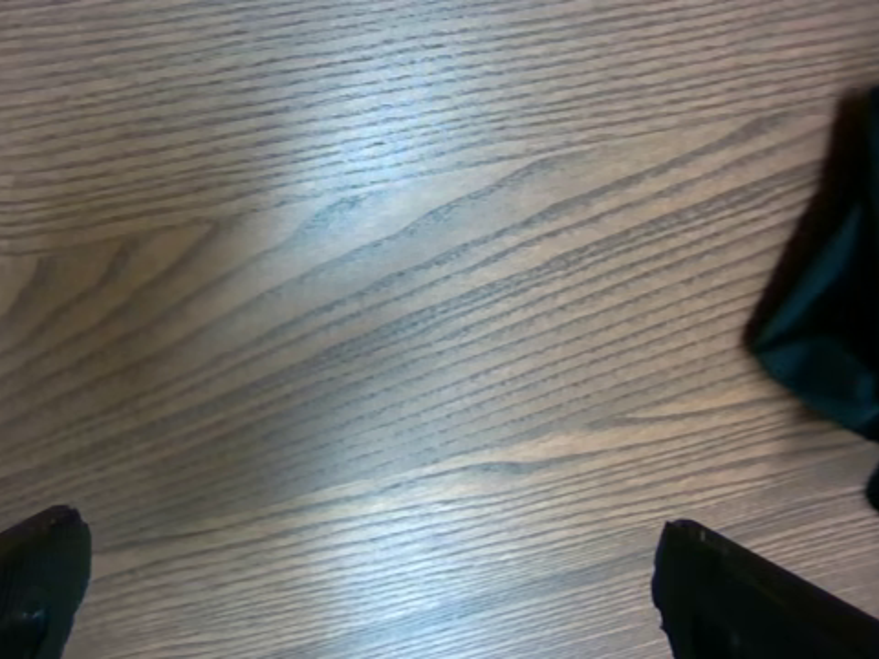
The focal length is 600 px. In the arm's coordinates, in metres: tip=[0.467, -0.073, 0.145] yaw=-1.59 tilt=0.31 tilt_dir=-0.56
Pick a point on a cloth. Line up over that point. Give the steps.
Cloth: at (856, 341)
Where the gripper would land: (313, 343)
Error right in the picture ~ 0.238 m
Error up in the picture ~ -0.001 m
Picture right, in the arm's axes = (cos(yaw), sin(yaw)) = (cos(-1.59), sin(-1.59)) = (-0.019, -1.000)
Picture up, in the arm's axes = (-sin(yaw), cos(yaw)) = (1.000, -0.019)
Move = error right * picture right + error up * picture up = 0.238 * (-0.019, -1.000) + (-0.001) * (1.000, -0.019) = (-0.006, -0.238) m
New position = tip + move = (0.467, -0.073) + (-0.006, -0.238) = (0.461, -0.311) m
Length of the move = sqrt((-0.006)**2 + (-0.238)**2) = 0.238 m
Lined up before the move (within 0.02 m)? 0.238 >= 0.02, so no
